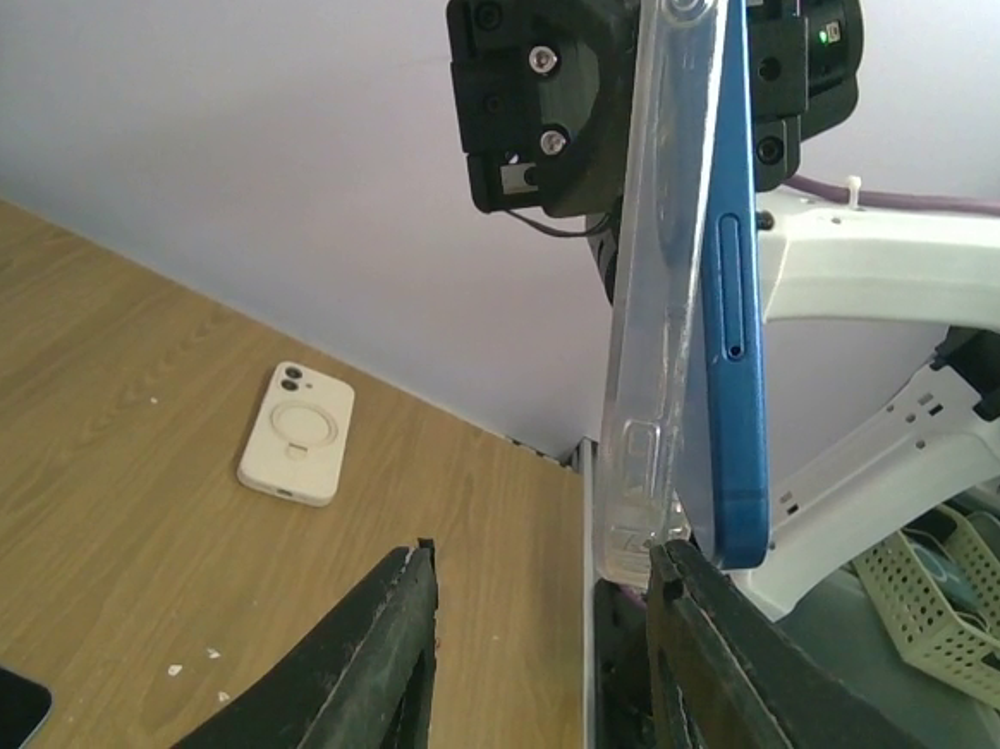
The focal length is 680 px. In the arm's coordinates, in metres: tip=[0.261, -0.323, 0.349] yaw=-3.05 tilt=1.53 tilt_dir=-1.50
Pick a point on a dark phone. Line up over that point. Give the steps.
Dark phone: at (18, 705)
Spot straight below the gripper: below the picture
Gap right in the picture ≈ -0.119 m
Gap up in the picture ≈ 0.135 m
Picture right, in the arm's axes = (cos(yaw), sin(yaw)) = (cos(-3.05), sin(-3.05)) = (-0.996, -0.091)
Picture up, in the arm's axes = (-sin(yaw), cos(yaw)) = (0.091, -0.996)
Move = gap right · picture right + gap up · picture up = -0.119 · (-0.996, -0.091) + 0.135 · (0.091, -0.996) = (0.131, -0.124) m
Target = tip + move = (0.261, -0.323) + (0.131, -0.124) = (0.392, -0.447) m
Distance to move = √(0.131² + (-0.124)²) = 0.180 m
Lined up to begin with (within 0.02 m)? 0.180 ≥ 0.02, so no
